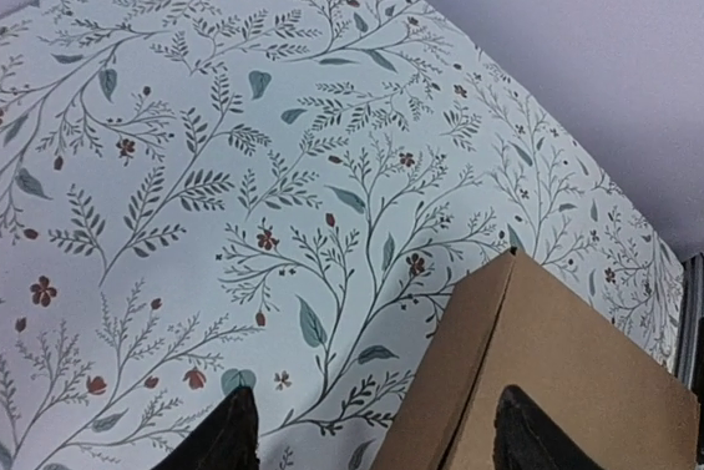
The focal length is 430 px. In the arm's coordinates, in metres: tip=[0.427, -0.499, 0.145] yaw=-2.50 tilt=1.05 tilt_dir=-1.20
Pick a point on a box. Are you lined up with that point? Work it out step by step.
Box: at (513, 327)
Going straight down, the gripper lands at: (263, 415)
Gap right in the picture ≈ 0.122 m
Gap up in the picture ≈ 0.048 m
Picture right, in the arm's axes = (cos(yaw), sin(yaw)) = (cos(-2.50), sin(-2.50)) = (-0.801, -0.598)
Picture up, in the arm's axes = (-sin(yaw), cos(yaw)) = (0.598, -0.801)
Move = gap right × picture right + gap up × picture up = 0.122 × (-0.801, -0.598) + 0.048 × (0.598, -0.801) = (-0.069, -0.111) m
Target = tip + move = (0.427, -0.499) + (-0.069, -0.111) = (0.358, -0.610) m
Distance to move = √((-0.069)² + (-0.111)²) = 0.131 m
Lined up (within 0.02 m)? 0.131 ≥ 0.02, so no
